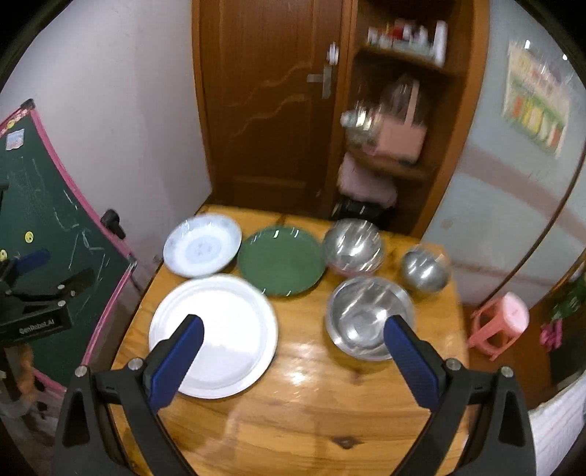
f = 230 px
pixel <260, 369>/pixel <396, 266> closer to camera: Pixel <260, 369>
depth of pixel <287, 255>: 461 millimetres
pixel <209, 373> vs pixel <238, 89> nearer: Pixel <209, 373>
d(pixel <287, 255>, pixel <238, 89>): 1168 millimetres
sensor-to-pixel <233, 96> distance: 1072 millimetres
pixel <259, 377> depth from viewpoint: 305 millimetres
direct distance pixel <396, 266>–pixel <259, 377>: 356 millimetres
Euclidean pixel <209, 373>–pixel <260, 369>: 85 millimetres
